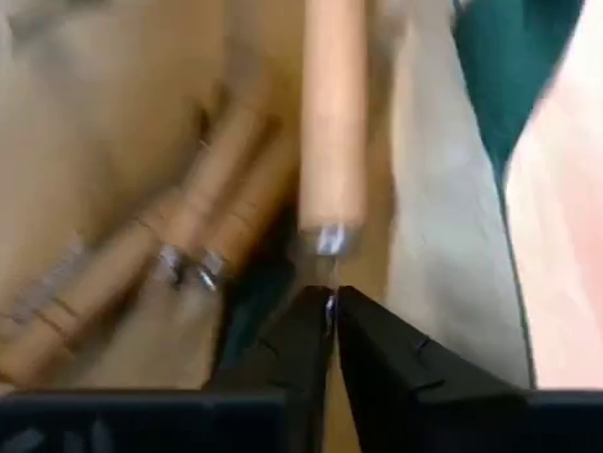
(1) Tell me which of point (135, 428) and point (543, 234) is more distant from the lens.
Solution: Point (543, 234).
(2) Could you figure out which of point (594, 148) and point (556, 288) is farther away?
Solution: Point (594, 148).
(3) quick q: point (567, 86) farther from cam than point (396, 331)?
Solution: Yes.
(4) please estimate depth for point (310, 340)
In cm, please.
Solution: 7.3 cm.
